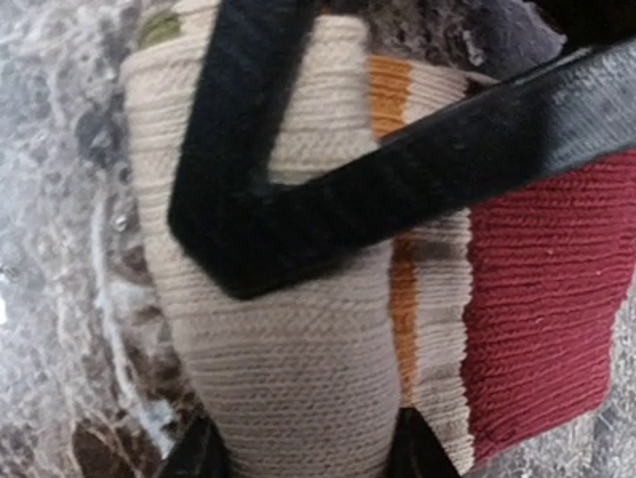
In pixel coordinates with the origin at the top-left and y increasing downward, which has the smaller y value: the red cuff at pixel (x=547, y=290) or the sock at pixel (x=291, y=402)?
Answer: The red cuff.
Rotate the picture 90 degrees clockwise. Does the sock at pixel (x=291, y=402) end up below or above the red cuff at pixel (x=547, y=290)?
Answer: Above.
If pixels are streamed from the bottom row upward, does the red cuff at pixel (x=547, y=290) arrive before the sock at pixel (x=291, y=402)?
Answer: No.
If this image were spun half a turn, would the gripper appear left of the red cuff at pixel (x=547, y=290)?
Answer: No.
